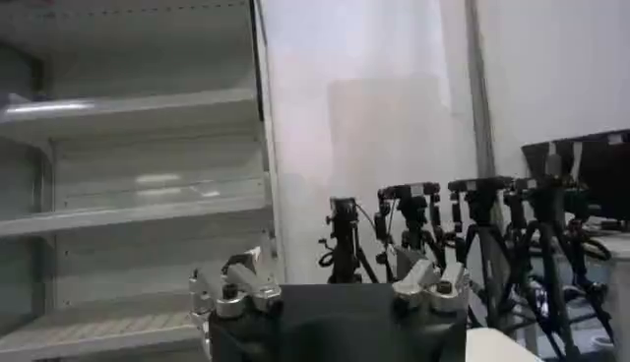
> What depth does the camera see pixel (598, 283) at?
110.0 centimetres
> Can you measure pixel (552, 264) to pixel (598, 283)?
13.5 centimetres
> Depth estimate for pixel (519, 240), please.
109.3 centimetres
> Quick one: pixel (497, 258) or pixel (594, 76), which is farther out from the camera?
Pixel (594, 76)
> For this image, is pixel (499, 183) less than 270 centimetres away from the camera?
Yes
